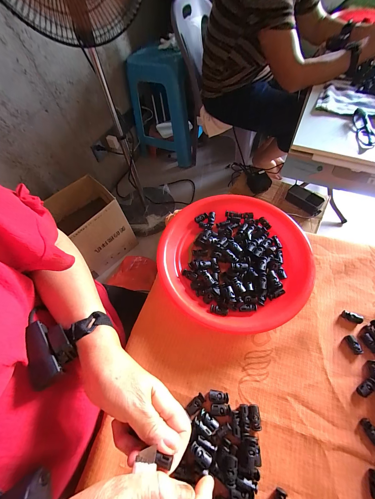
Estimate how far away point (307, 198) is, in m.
0.806
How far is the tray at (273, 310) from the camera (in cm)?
37.9
